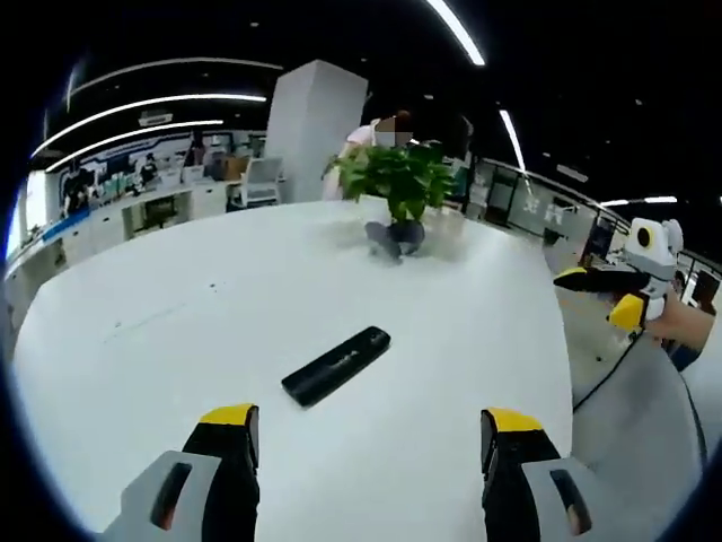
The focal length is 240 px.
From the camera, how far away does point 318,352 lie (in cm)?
28.4

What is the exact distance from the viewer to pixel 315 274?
0.462 metres

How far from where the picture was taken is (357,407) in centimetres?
22.5

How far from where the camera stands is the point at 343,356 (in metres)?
0.271

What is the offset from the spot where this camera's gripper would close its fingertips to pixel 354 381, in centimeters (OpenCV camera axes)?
(-1.8, 5.1, 13.1)

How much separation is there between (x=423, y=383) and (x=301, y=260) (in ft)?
1.228

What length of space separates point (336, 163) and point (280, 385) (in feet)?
2.017

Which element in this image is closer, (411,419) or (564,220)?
(411,419)

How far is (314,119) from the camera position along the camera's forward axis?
2075 millimetres

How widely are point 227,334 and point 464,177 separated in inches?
77.04

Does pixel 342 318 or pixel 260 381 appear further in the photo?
pixel 342 318

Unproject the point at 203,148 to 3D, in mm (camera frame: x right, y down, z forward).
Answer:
(-2177, -1827, 2061)

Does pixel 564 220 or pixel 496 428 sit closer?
pixel 496 428

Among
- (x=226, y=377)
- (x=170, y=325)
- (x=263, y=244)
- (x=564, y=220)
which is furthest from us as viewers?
(x=564, y=220)

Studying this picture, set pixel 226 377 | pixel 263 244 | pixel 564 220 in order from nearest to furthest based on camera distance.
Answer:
pixel 226 377 → pixel 263 244 → pixel 564 220

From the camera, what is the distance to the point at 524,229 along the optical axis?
14.732ft

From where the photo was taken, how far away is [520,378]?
28.4cm

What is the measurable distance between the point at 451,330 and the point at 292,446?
29.0 cm

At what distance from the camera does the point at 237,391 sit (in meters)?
0.207

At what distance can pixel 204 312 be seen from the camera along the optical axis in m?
0.301

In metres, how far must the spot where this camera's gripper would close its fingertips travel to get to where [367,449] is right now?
0.112

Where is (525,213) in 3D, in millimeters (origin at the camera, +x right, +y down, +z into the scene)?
(3389, -1722, 4353)

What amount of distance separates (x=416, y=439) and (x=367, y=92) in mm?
3619

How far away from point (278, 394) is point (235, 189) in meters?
2.479

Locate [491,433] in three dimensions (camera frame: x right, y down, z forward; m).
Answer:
(0.049, 0.059, 0.078)

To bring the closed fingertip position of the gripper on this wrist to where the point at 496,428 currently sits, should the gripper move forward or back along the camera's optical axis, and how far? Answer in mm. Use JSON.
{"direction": "back", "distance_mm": 48}

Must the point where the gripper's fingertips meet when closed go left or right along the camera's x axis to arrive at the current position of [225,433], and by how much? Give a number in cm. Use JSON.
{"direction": "left", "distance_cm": 5.7}
